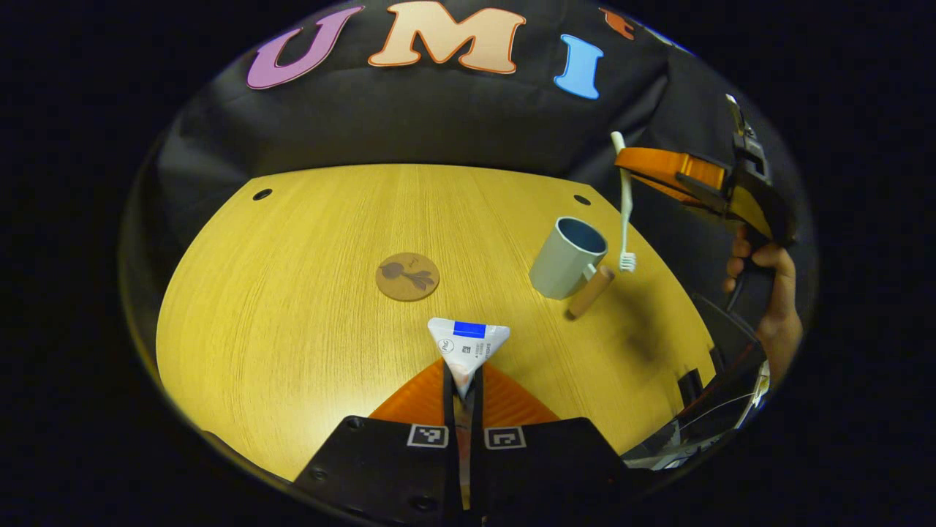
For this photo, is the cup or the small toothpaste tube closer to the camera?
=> the small toothpaste tube
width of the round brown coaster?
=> 82 millimeters
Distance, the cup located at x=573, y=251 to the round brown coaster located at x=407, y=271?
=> 206 millimeters
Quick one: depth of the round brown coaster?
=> 300 millimeters
